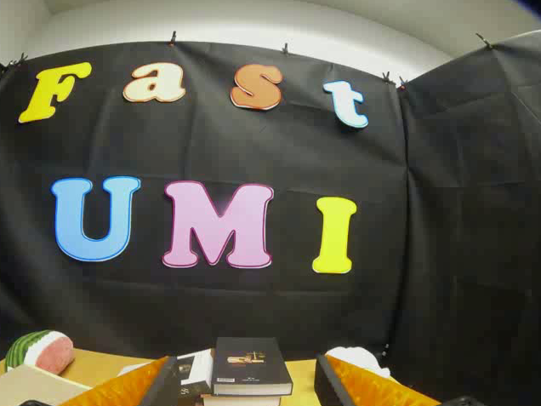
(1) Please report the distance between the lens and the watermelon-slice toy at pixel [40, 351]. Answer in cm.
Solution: Close to 39 cm.
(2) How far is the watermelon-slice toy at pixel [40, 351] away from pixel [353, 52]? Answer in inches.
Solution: About 72 in, straight-line.
